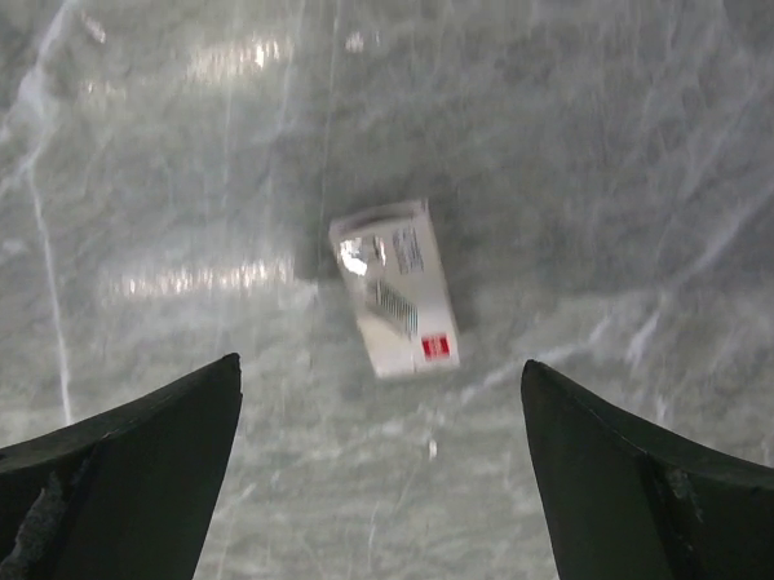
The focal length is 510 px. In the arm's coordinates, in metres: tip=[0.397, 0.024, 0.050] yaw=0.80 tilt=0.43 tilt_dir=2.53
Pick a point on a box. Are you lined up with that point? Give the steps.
Box: at (385, 252)
Where the gripper would land: (386, 333)
Gap right in the picture ≈ 0.000 m
Gap up in the picture ≈ 0.028 m
Picture right, in the arm's axes = (cos(yaw), sin(yaw)) = (cos(0.80), sin(0.80)) = (0.697, 0.717)
Picture up, in the arm's axes = (-sin(yaw), cos(yaw)) = (-0.717, 0.697)
Move = gap right · picture right + gap up · picture up = 0.000 · (0.697, 0.717) + 0.028 · (-0.717, 0.697) = (-0.020, 0.020) m
Goal = tip + move = (0.397, 0.024) + (-0.020, 0.020) = (0.377, 0.044) m
Length of the move = √((-0.020)² + 0.020²) = 0.028 m
Lined up (within 0.02 m)? 0.028 ≥ 0.02, so no
